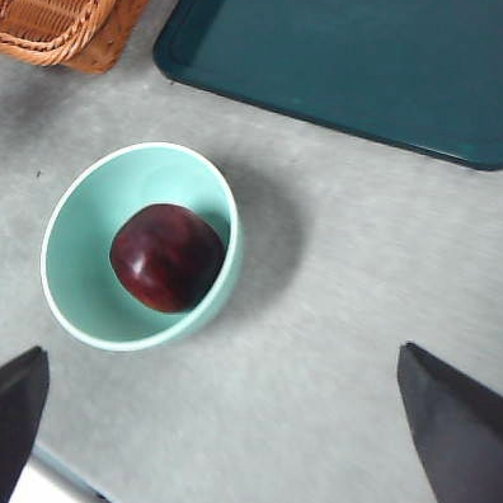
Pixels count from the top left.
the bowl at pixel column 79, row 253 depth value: 35 cm.
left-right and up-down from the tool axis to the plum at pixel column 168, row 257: Left 3 cm and down 5 cm.
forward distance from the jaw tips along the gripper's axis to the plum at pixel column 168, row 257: 17 cm.
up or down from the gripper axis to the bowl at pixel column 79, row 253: Down.
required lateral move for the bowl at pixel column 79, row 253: Left.
